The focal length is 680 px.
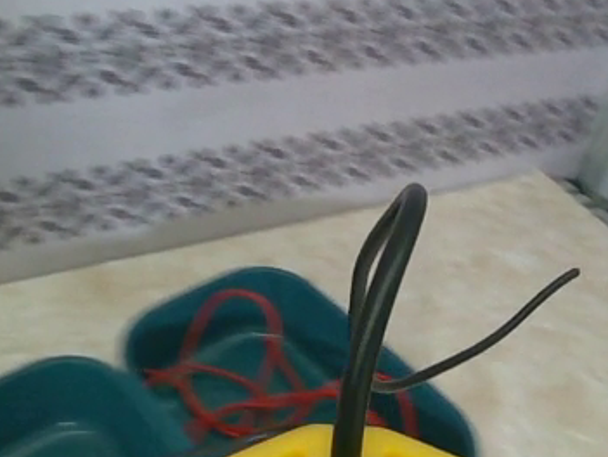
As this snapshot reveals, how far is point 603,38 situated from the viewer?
29.60 inches

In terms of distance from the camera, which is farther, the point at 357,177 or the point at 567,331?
the point at 357,177

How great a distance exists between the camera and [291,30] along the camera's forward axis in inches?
22.93

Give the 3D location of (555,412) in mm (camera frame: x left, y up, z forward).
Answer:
(-207, -152, 553)

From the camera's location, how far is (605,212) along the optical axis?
0.851m

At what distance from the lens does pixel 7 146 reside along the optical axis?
21.20 inches

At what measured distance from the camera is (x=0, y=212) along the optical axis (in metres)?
0.568

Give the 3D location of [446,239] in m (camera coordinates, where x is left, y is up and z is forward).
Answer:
(-0.151, -0.012, 0.719)

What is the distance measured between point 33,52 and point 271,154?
23.1 cm

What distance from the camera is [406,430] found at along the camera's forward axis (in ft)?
1.601

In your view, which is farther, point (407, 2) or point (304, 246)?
point (304, 246)

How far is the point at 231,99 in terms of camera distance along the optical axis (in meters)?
0.598

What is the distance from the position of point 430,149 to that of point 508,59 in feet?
0.412

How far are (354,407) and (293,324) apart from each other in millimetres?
497

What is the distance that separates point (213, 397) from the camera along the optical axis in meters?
0.528

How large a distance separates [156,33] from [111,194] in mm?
150

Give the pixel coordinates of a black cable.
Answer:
[376, 296]

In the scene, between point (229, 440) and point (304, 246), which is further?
point (304, 246)
